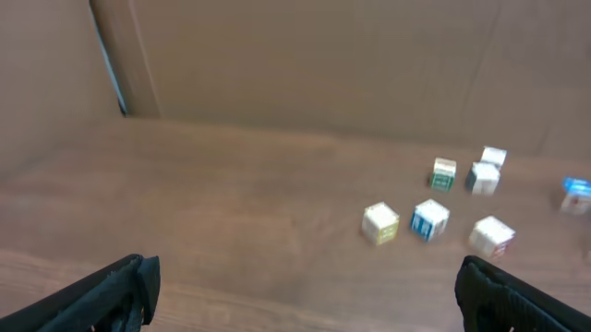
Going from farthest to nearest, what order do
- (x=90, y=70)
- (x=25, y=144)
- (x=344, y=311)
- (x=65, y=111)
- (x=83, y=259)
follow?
(x=90, y=70), (x=65, y=111), (x=25, y=144), (x=83, y=259), (x=344, y=311)

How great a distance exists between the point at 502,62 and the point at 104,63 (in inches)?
31.29

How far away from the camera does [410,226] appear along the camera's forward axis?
0.386 meters

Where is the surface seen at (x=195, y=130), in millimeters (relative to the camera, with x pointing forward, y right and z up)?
(632, -215, 77)

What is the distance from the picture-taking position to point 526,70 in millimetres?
470

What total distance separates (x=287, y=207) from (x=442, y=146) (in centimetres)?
34.0

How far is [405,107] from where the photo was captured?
552mm

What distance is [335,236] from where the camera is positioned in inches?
14.81

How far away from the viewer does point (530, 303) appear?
2.53 inches

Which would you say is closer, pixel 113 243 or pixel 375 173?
pixel 113 243

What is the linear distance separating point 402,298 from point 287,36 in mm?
455

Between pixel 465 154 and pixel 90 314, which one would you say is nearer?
pixel 90 314

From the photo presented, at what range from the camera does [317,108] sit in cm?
60.1

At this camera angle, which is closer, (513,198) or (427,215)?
(427,215)

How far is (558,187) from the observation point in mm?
459

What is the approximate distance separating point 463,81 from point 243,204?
1.359 feet

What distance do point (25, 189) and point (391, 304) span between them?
55.3 centimetres

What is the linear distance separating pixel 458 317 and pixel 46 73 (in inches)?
29.62

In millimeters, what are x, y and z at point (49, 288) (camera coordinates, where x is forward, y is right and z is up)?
(316, -264, -129)

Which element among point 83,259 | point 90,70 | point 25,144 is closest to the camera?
point 83,259

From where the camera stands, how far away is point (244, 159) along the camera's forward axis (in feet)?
1.751

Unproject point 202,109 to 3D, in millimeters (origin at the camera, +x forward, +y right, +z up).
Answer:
(679, -214, 131)

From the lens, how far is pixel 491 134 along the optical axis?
53.8 cm
